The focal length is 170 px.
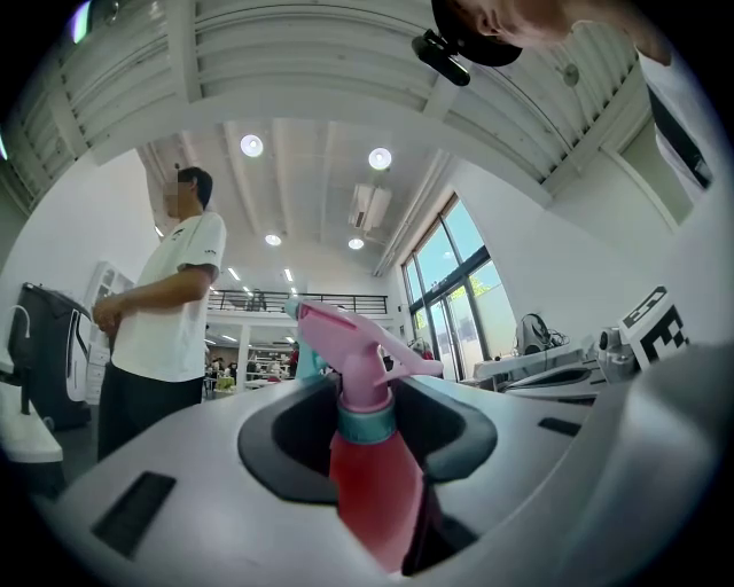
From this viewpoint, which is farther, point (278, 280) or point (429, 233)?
point (278, 280)

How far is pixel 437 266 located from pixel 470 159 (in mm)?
3522

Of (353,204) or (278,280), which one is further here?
(278,280)

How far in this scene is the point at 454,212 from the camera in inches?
149.32

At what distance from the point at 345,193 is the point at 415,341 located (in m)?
4.985

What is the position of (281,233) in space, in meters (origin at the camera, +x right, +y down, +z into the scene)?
(-3.426, -2.378, 6.534)

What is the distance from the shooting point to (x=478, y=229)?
9.120 feet

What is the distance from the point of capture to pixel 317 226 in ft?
20.957

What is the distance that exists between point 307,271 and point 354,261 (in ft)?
6.555

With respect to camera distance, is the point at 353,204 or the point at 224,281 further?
the point at 224,281

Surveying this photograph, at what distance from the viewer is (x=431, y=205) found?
4.136 metres

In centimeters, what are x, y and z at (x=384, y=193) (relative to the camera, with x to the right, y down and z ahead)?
(54.8, -272.3, 442.1)

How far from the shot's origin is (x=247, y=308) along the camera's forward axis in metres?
5.720

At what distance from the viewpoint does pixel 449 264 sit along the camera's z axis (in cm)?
405.5

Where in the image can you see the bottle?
(373, 483)

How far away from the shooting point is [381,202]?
4.673 m

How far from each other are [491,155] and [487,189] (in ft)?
5.814

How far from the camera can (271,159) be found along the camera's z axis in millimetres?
3955
